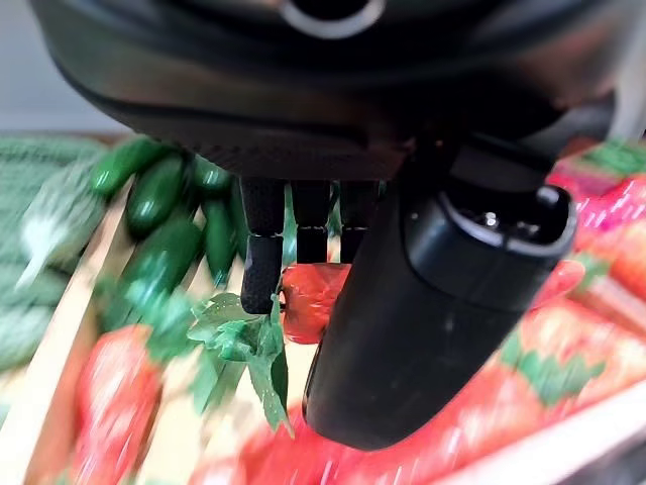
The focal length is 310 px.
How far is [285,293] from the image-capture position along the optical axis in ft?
0.405

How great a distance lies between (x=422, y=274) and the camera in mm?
48

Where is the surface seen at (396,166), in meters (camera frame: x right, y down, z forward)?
(0.013, -0.021, 0.071)

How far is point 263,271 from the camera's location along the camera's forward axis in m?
0.131

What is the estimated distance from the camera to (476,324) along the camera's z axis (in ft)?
0.164

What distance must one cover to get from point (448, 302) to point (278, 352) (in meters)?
0.103

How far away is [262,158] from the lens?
72mm

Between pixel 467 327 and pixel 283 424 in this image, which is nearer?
pixel 467 327

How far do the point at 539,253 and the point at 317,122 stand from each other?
0.039 meters

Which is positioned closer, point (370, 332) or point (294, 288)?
point (370, 332)

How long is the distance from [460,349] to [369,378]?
0.020 m

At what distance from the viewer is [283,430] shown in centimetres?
14.9

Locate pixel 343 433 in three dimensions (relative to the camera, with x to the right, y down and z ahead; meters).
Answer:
(0.001, 0.045, 0.078)

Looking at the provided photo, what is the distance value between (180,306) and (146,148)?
228mm

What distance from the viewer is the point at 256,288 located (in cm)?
13.3

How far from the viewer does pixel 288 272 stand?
0.123 metres

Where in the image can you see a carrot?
(308,297)

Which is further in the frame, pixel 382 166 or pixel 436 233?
pixel 382 166
